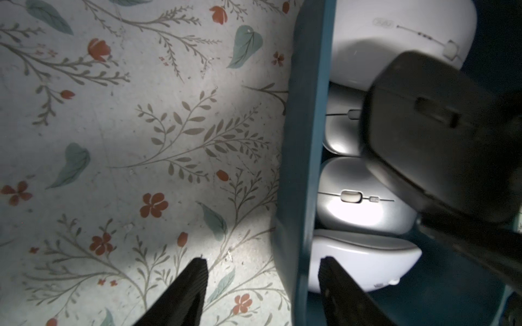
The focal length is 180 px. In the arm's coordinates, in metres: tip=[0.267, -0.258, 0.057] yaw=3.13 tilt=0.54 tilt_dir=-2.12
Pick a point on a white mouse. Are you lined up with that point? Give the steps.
White mouse: at (364, 265)
Spot straight below the gripper: (243, 234)
Error right in the picture ≈ 0.075 m
Error up in the picture ≈ -0.014 m
Picture right, in the arm's axes = (cos(yaw), sin(yaw)) = (cos(3.13), sin(3.13)) = (-1.000, 0.012)
Picture up, in the arm's axes = (-sin(yaw), cos(yaw)) = (-0.012, -1.000)
Move = error right × picture right + error up × picture up = 0.075 × (-1.000, 0.012) + (-0.014) × (-0.012, -1.000) = (-0.075, 0.015) m
New position = tip + move = (0.267, -0.258) + (-0.075, 0.015) = (0.192, -0.243) m
Length of the move = √((-0.075)² + 0.015²) = 0.076 m
Lined up (within 0.02 m)? 0.076 ≥ 0.02, so no
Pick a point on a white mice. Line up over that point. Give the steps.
White mice: at (361, 206)
Spot straight below the gripper: (243, 234)
Error right in the picture ≈ 0.084 m
Error up in the picture ≈ 0.019 m
Picture right, in the arm's axes = (cos(yaw), sin(yaw)) = (cos(3.13), sin(3.13)) = (-1.000, 0.012)
Picture up, in the arm's axes = (-sin(yaw), cos(yaw)) = (-0.012, -1.000)
Move = error right × picture right + error up × picture up = 0.084 × (-1.000, 0.012) + 0.019 × (-0.012, -1.000) = (-0.084, -0.018) m
New position = tip + move = (0.267, -0.258) + (-0.084, -0.018) = (0.183, -0.276) m
Length of the move = √((-0.084)² + (-0.018)²) = 0.086 m
Lined up before moving (within 0.02 m)? 0.086 ≥ 0.02, so no
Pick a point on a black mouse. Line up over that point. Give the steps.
Black mouse: at (424, 127)
Spot straight below the gripper: (243, 234)
Error right in the picture ≈ 0.057 m
Error up in the picture ≈ 0.064 m
Picture right, in the arm's axes = (cos(yaw), sin(yaw)) = (cos(3.13), sin(3.13)) = (-1.000, 0.012)
Picture up, in the arm's axes = (-sin(yaw), cos(yaw)) = (-0.012, -1.000)
Move = error right × picture right + error up × picture up = 0.057 × (-1.000, 0.012) + 0.064 × (-0.012, -1.000) = (-0.058, -0.063) m
New position = tip + move = (0.267, -0.258) + (-0.058, -0.063) = (0.209, -0.321) m
Length of the move = √((-0.058)² + (-0.063)²) = 0.086 m
Lined up before moving (within 0.02 m)? 0.086 ≥ 0.02, so no
